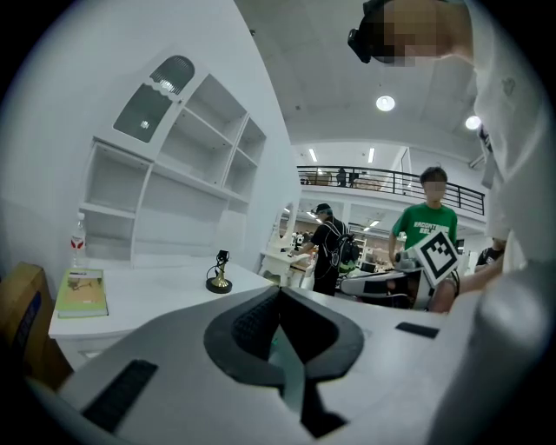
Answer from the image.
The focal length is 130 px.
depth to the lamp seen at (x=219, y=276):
0.59 m
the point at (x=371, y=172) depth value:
4.10 m
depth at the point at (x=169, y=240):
0.75 m
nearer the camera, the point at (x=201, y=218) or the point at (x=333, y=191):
The point at (x=201, y=218)
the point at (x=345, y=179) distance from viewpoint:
4.46 m
